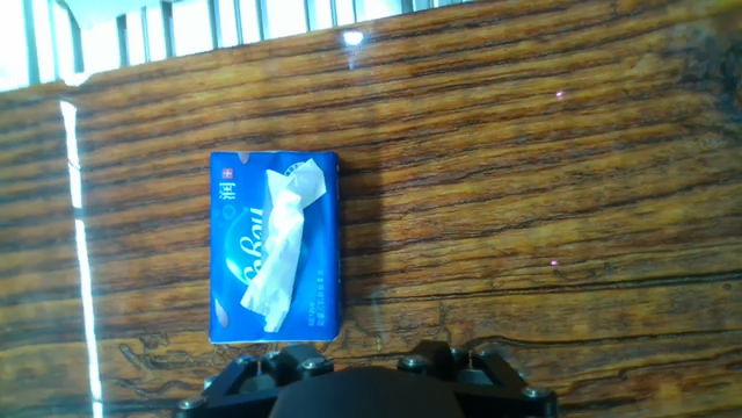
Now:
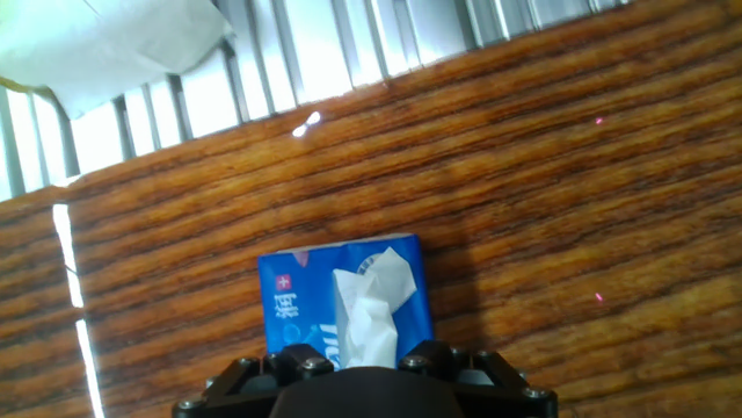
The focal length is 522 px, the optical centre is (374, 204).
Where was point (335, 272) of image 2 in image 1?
[267, 171]
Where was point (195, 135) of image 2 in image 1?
[177, 54]
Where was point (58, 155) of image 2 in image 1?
[69, 55]
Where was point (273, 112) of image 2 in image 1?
[241, 43]
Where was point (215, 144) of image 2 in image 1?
[192, 63]
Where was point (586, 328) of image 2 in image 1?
[460, 244]
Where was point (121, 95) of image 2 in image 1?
[123, 15]
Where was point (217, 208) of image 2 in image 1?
[188, 114]
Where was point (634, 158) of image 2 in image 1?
[520, 118]
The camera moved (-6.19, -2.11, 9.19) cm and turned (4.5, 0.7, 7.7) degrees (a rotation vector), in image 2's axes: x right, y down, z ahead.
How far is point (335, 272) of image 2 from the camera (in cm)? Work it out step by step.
In image 1: (267, 171)
Lens distortion: small
With the camera's turn undone = (267, 171) rotated by (-4.5, -0.7, -7.7) degrees = (260, 227)
Shift in x = 260 - 335 = -75 px
Pixels from centre = 260 - 374 = -114 px
Depth = (focal length * move right - pixels from centre * move ahead) / shift = (522 * (-6.19) - (-114) * 9.19) / (-75) = (-3231.18 - (-1047.66)) / (-75) = -2183.52 / (-75) = 29.1 cm
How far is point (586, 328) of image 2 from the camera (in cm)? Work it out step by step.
In image 1: (460, 244)
Lens distortion: small
With the camera's turn undone = (460, 244) rotated by (-4.5, -0.7, -7.7) degrees = (462, 274)
Shift in x = 462 - 586 = -124 px
Pixels from centre = 462 - 374 = 88 px
Depth = (focal length * move right - pixels from centre * move ahead) / shift = (522 * (-6.19) - 88 * 9.19) / (-124) = (-3231.18 - 808.72) / (-124) = -4039.9 / (-124) = 32.6 cm
